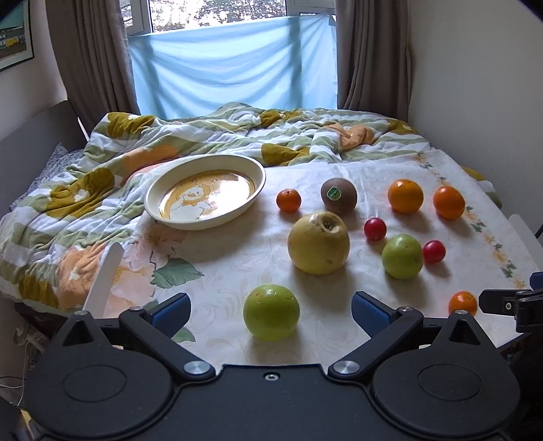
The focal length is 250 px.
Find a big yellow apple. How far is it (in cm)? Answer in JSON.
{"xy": [318, 242], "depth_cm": 24.9}
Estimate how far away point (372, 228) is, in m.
0.30
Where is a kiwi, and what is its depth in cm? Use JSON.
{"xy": [338, 196], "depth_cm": 33.1}
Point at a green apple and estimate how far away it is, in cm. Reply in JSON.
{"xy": [270, 312], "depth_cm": 20.5}
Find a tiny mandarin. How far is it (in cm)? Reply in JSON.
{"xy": [288, 200], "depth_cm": 34.7}
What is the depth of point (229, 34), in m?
1.12
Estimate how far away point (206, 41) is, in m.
1.13
